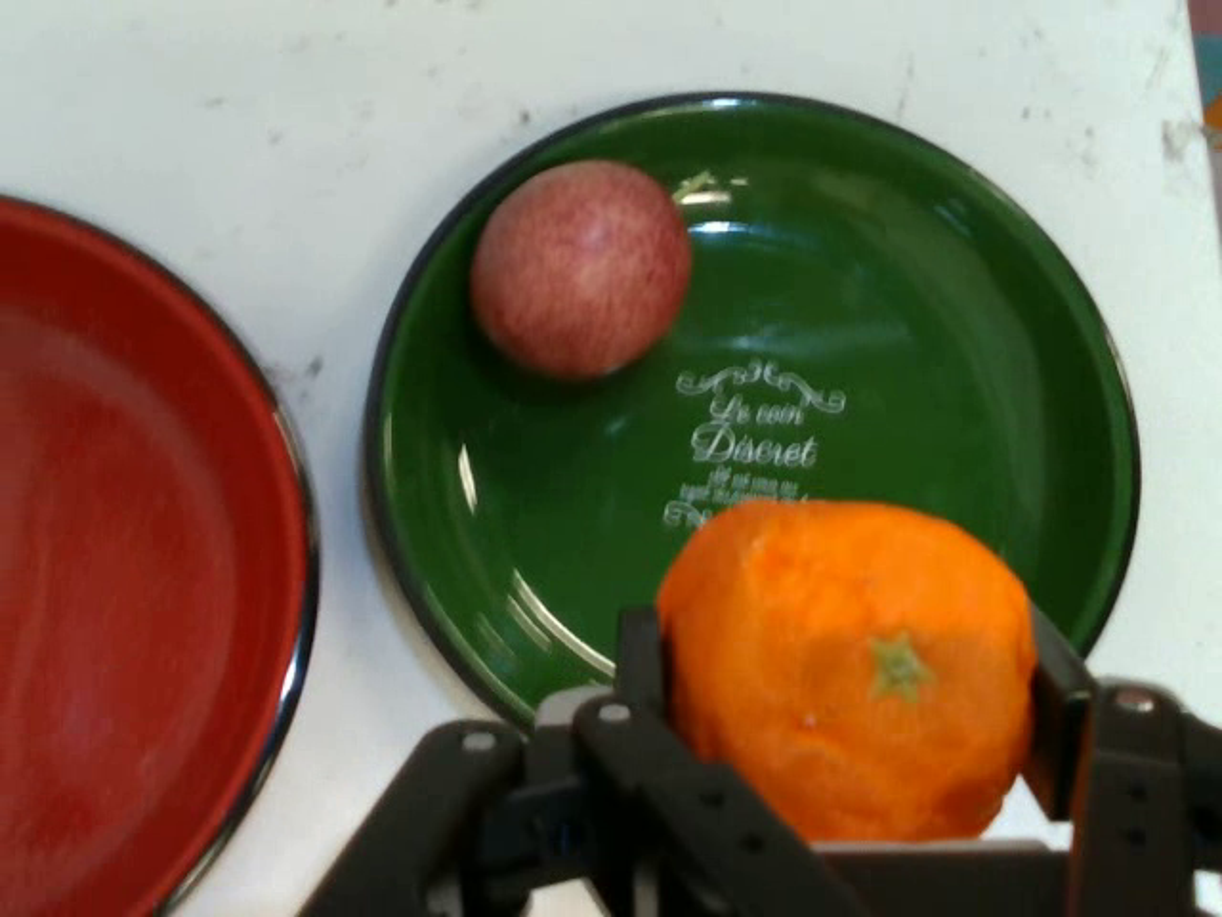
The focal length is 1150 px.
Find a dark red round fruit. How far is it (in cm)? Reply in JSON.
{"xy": [579, 266], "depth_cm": 32.3}
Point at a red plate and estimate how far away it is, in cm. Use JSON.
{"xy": [115, 572], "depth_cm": 34.0}
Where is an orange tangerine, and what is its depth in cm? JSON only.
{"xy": [844, 667], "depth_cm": 14.9}
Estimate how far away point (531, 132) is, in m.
0.399
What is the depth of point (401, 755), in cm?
33.3
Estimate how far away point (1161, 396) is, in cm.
38.3
